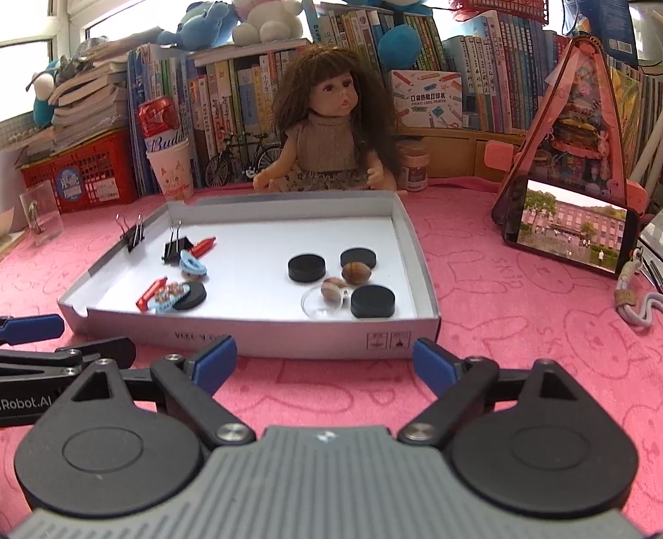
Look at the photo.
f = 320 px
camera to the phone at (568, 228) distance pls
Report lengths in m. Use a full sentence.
The estimated depth of the phone at (568, 228) from the camera is 0.275 m.
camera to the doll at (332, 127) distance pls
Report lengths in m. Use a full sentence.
The estimated depth of the doll at (332, 127) from the camera is 0.410 m.
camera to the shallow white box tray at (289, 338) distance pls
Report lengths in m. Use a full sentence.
The estimated depth of the shallow white box tray at (289, 338) from the camera is 0.190 m.
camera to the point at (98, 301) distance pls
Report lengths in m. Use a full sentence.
The estimated depth of the point at (98, 301) from the camera is 0.246 m.
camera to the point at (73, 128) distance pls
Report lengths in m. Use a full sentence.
The estimated depth of the point at (73, 128) from the camera is 0.443 m.
